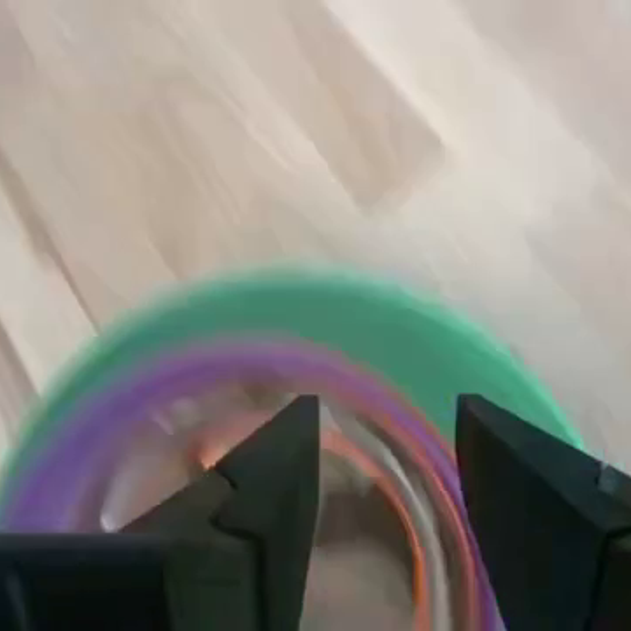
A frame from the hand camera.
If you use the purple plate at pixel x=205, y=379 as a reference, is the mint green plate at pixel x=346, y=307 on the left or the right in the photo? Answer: right
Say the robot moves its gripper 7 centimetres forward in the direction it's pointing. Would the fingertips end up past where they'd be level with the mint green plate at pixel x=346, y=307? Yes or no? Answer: no
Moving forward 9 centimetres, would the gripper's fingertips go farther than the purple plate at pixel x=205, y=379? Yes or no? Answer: no
